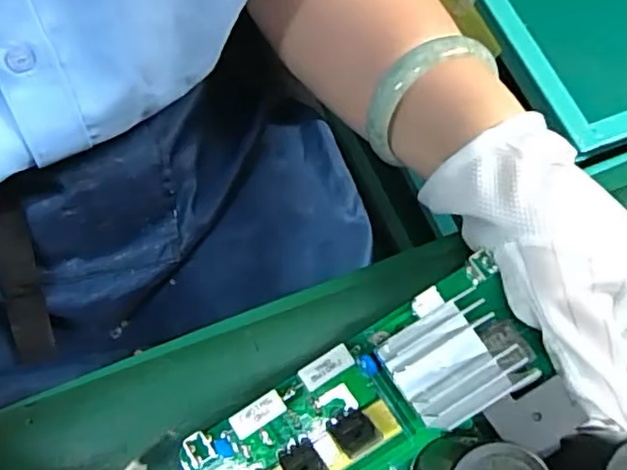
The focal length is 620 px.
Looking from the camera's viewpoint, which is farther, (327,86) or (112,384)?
(327,86)

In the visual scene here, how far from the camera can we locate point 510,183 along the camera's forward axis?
259 mm

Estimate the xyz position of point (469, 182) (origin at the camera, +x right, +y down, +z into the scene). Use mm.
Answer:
(63, -21, 267)

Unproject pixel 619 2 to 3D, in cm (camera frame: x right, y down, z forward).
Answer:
(41.2, -31.6, 93.5)

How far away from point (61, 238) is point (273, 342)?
0.166m

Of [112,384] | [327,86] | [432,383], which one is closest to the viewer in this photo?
[432,383]

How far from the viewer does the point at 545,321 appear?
246mm

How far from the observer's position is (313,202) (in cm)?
46.5

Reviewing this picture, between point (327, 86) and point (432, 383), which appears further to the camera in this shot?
point (327, 86)

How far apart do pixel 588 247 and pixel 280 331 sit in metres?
0.129

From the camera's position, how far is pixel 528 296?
9.81 inches

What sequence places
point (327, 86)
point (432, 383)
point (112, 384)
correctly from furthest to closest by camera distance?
1. point (327, 86)
2. point (112, 384)
3. point (432, 383)

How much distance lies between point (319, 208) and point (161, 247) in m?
0.127

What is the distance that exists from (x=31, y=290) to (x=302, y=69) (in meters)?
0.213

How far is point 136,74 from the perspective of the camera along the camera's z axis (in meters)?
0.285

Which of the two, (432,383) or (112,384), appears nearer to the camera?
(432,383)

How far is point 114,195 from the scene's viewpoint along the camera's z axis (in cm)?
36.6

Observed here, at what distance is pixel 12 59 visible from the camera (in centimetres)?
25.8

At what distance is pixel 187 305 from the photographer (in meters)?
0.401

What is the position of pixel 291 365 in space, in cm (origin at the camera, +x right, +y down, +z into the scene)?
(-1.1, 5.9, 27.6)

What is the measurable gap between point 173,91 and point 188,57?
2.1 cm

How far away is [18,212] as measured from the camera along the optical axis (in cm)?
34.6

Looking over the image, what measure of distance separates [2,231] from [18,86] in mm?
115
